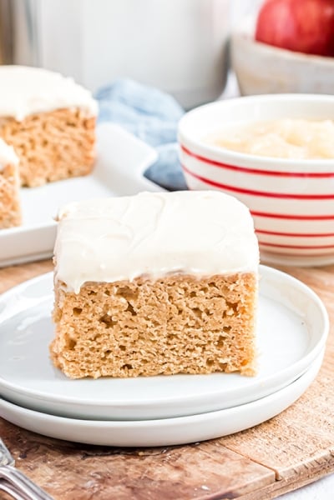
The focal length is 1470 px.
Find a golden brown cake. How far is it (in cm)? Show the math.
Position in the image: (155, 285)
Opposite edges: (55, 303), (257, 267)
Apparent span = sqrt((257 - 55)^2 + (303 - 267)^2) = 205 px
Actual span: about 7.1 cm
Distance from the camera = focal length * actual span / apparent span = 1470 * 7.1 / 205 = 50.9 cm
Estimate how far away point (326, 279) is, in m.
0.624
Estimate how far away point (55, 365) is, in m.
0.513
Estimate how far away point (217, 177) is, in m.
0.625
